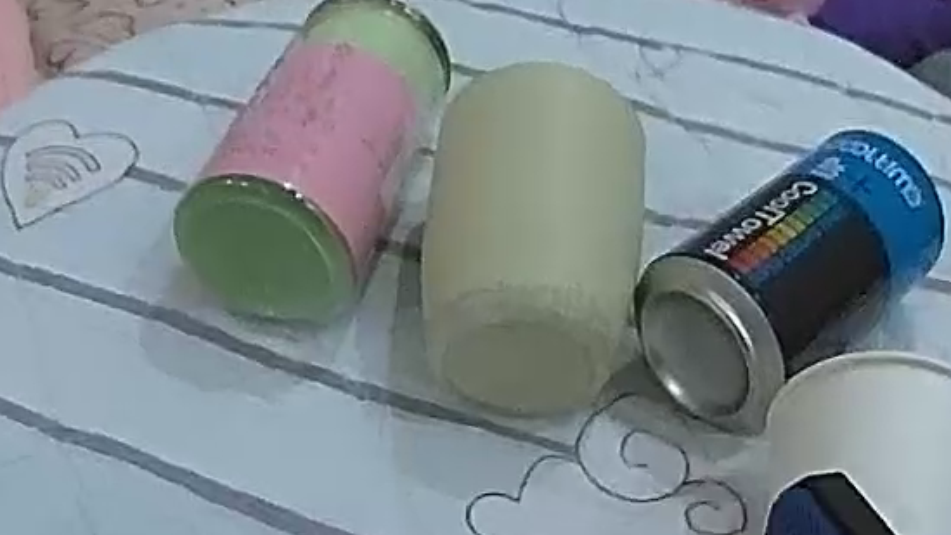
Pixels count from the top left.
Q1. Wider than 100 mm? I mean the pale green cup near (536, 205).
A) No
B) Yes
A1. A)

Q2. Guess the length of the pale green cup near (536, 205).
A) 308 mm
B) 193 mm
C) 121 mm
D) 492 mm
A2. C)

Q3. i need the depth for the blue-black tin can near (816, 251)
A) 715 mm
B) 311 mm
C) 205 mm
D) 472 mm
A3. B)

